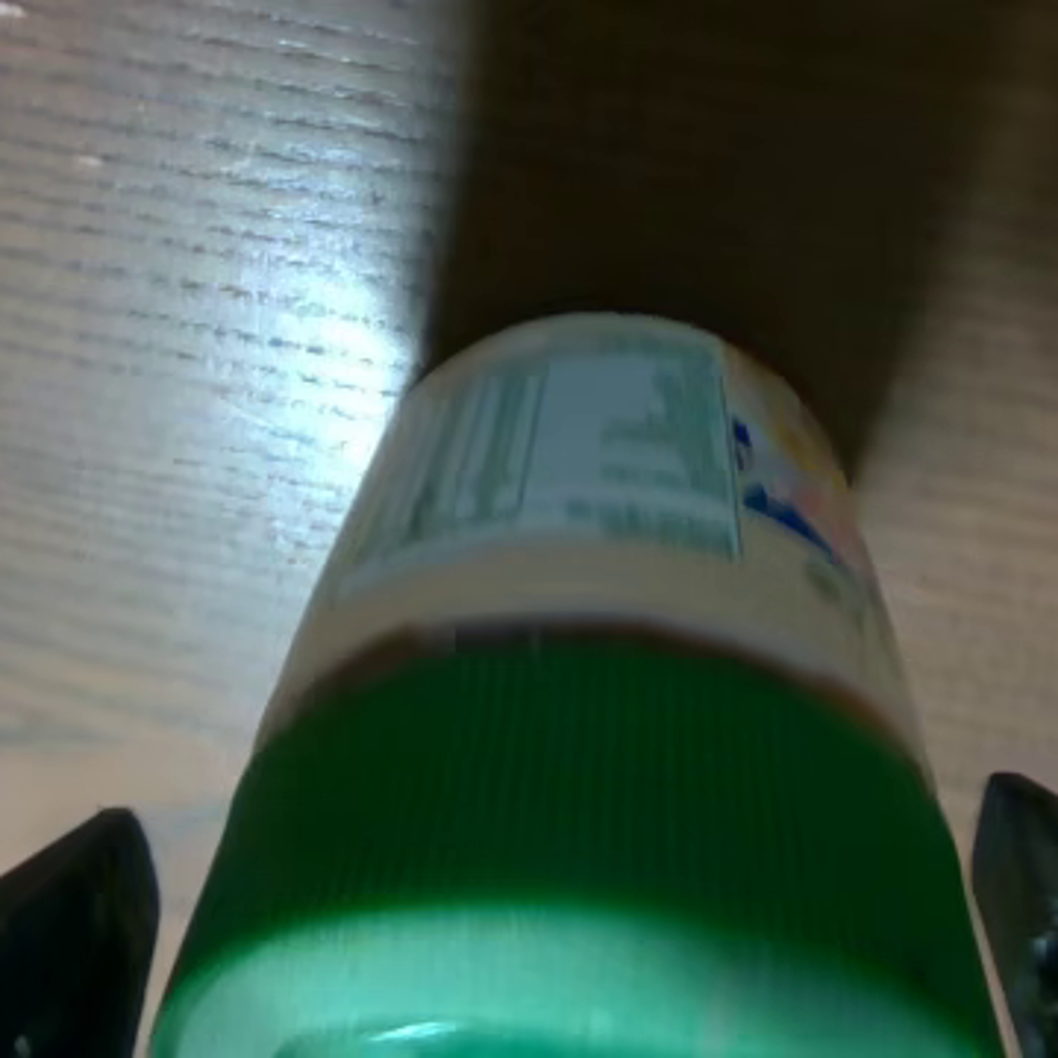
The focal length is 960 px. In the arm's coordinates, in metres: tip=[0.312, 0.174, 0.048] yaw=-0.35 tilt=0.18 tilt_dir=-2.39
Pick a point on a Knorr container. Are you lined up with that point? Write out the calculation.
Knorr container: pixel (586, 850)
Where the gripper would land: (575, 537)
Offset right in the picture ~ 0.005 m
Offset up in the picture ~ 0.028 m, ignoring height (the point only appears below the landing spot because of the viewpoint)
Picture right, in the arm's axes = (cos(yaw), sin(yaw)) = (cos(-0.35), sin(-0.35)) = (0.939, -0.343)
Picture up, in the arm's axes = (-sin(yaw), cos(yaw)) = (0.343, 0.939)
Move = offset right * picture right + offset up * picture up = 0.005 * (0.939, -0.343) + 0.028 * (0.343, 0.939) = (0.014, 0.025) m
New position = tip + move = (0.312, 0.174) + (0.014, 0.025) = (0.326, 0.199) m
Length of the move = sqrt(0.014**2 + 0.025**2) = 0.029 m
Lined up (within 0.02 m)? 0.029 >= 0.02, so no
